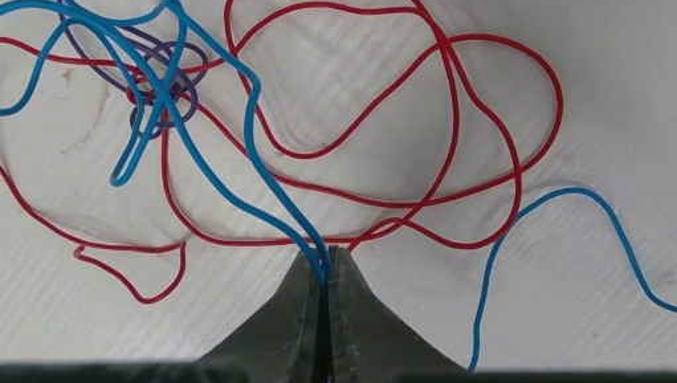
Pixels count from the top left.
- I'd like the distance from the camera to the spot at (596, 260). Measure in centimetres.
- 20 centimetres
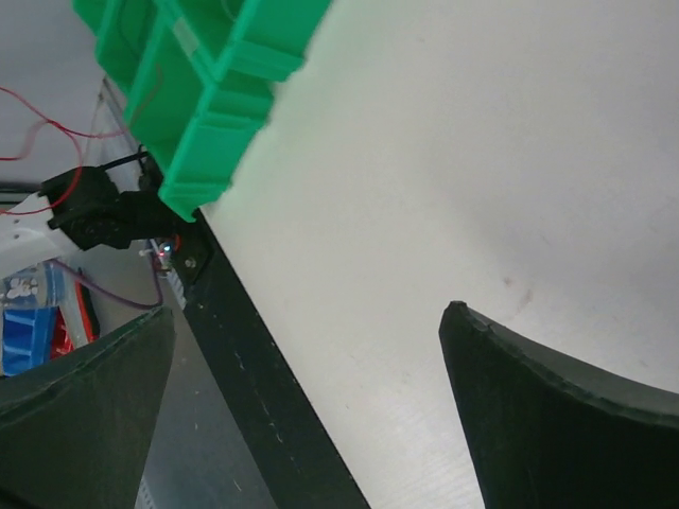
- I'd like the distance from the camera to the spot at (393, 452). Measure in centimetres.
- 39 centimetres
